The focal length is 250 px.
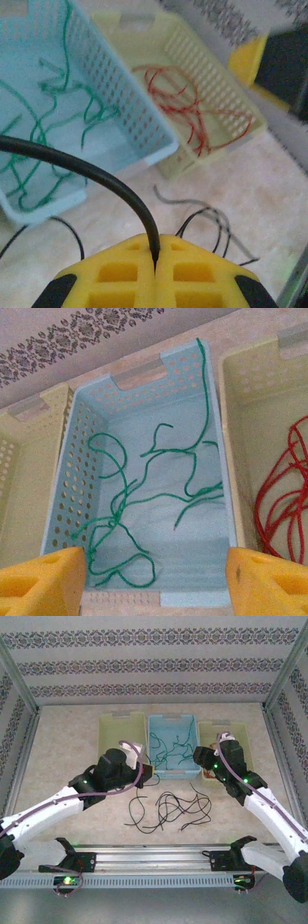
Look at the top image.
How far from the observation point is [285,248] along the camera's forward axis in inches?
16.85

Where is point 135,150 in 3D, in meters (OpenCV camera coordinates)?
(-0.028, -0.005, 0.387)

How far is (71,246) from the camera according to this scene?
11.21 inches

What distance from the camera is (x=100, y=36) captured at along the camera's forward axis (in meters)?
0.365

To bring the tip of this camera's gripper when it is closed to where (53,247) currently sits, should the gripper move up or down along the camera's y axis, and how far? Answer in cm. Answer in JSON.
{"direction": "down", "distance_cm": 6.8}

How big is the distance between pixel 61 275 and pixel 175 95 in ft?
1.495

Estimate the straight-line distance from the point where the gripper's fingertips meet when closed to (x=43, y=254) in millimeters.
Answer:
224

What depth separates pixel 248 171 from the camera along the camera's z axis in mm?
491

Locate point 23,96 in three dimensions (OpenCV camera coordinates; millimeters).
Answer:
(-182, -81, 351)

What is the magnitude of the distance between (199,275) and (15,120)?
327 mm

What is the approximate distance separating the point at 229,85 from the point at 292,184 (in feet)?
0.834

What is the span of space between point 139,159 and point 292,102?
0.825ft

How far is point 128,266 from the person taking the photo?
71 mm

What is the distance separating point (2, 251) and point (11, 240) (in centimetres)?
1.2

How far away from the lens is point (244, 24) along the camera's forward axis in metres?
0.623

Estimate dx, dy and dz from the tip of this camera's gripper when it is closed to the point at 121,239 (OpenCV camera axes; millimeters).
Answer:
(-42, 71, 221)

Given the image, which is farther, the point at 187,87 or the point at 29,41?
the point at 187,87

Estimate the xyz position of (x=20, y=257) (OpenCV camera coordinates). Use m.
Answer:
(-0.138, 0.107, 0.258)

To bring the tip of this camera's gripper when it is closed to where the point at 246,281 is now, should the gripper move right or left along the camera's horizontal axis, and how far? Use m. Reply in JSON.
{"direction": "right", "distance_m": 0.022}

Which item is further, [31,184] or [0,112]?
[0,112]

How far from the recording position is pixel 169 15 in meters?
0.492

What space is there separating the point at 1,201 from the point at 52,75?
10.00 inches

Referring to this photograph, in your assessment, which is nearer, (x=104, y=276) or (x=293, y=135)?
(x=104, y=276)

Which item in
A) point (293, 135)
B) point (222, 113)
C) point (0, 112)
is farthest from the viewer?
point (293, 135)

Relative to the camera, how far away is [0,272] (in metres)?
0.244

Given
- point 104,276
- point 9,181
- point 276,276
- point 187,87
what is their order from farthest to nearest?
point 187,87
point 276,276
point 9,181
point 104,276

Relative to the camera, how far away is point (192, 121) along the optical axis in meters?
0.483
